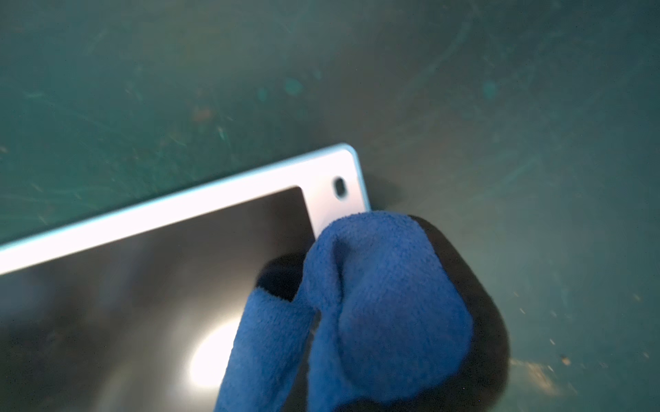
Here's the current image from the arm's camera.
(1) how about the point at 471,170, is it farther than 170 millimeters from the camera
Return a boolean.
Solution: false
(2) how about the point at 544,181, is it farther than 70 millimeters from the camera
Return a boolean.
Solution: true
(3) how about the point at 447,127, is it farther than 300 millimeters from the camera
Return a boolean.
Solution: false
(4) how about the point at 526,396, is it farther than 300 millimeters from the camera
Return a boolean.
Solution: false
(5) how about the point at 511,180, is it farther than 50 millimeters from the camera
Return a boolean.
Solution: true
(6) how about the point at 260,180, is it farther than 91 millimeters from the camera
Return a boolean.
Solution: true
